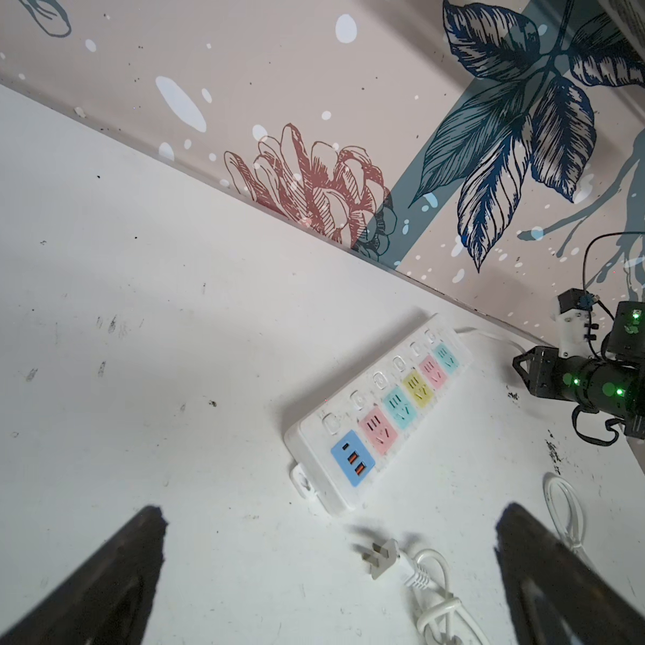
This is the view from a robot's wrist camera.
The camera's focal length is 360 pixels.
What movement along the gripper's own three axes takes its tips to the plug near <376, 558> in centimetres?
Right by 4.0 cm, then down by 20.5 cm, then forward by 11.6 cm.
